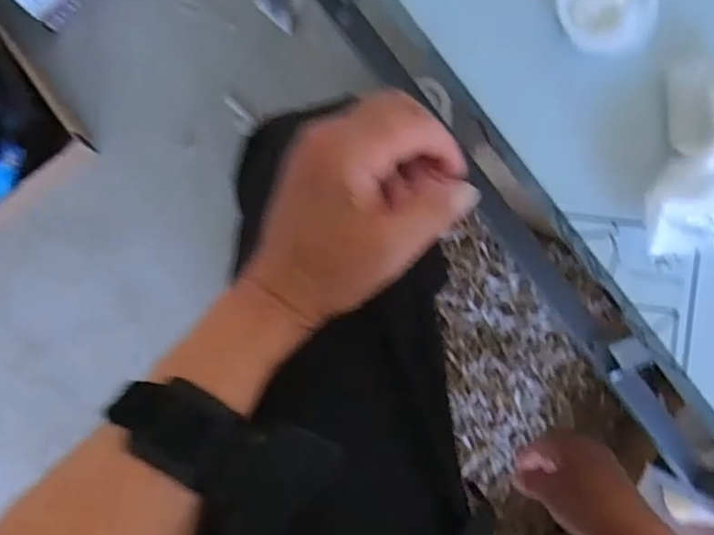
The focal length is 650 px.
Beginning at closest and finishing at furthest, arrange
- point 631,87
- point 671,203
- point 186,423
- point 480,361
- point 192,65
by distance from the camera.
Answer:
point 186,423 → point 671,203 → point 631,87 → point 480,361 → point 192,65

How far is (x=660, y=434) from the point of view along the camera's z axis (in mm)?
582

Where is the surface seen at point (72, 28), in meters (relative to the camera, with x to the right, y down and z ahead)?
(-0.351, -0.293, 0.859)

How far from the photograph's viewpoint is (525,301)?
79.3 centimetres

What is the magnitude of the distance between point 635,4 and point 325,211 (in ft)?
0.741

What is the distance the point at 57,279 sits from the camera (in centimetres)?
88.8

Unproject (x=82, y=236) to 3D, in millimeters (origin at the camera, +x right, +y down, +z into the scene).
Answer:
(-368, -38, 905)

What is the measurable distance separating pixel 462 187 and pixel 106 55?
2.380ft

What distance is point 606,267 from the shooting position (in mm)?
380

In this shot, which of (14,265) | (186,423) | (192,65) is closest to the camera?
(186,423)

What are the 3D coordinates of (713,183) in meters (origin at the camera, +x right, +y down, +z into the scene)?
(0.195, -0.045, 0.349)

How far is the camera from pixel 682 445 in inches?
22.36

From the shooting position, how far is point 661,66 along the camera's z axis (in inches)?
15.11

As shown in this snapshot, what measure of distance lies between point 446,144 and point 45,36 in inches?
28.29

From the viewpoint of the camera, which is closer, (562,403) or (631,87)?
(631,87)

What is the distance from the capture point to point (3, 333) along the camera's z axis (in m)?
0.853

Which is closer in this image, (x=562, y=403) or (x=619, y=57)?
(x=619, y=57)

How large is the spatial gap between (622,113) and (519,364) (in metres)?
0.434

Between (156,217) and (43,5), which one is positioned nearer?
(43,5)

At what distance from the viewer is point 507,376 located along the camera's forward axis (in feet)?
2.430

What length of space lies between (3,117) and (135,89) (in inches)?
7.13

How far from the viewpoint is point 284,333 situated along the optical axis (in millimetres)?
290

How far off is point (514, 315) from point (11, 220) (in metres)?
0.629
